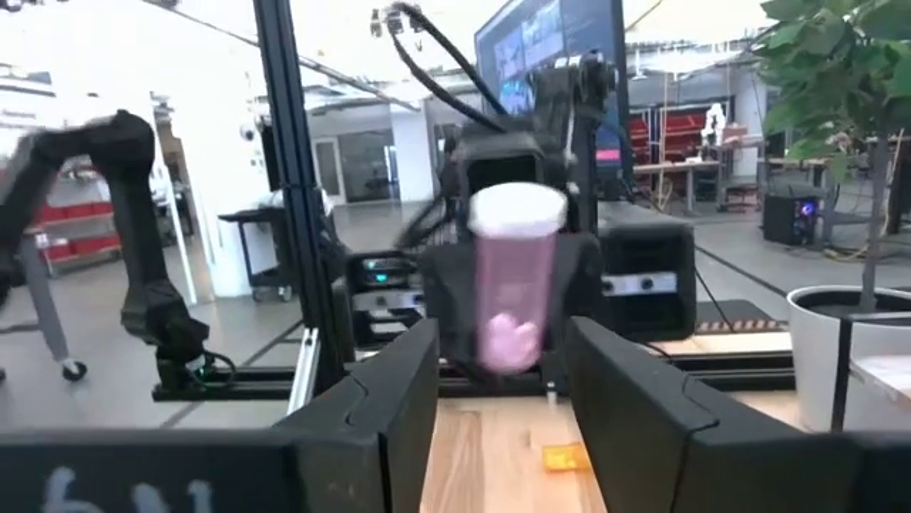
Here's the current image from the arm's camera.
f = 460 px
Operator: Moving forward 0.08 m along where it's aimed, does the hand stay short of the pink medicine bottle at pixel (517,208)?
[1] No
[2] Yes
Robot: 1
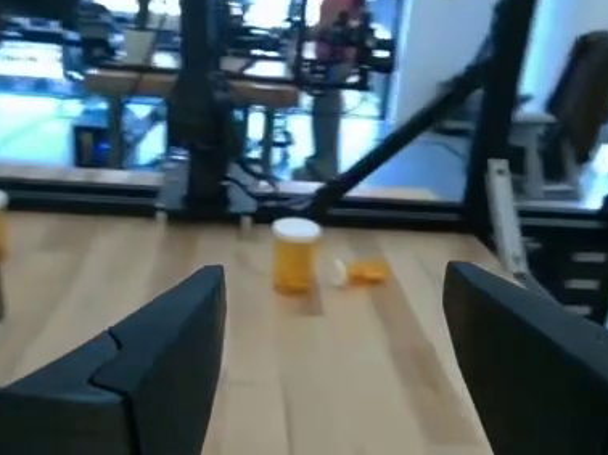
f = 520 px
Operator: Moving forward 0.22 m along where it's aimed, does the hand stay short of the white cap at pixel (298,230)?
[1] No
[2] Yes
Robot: 2
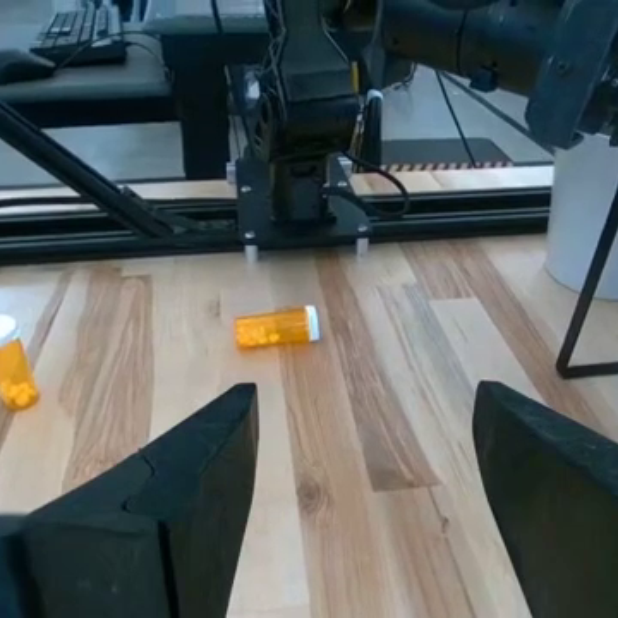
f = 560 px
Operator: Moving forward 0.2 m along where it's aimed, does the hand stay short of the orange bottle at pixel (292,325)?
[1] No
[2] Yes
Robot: 2
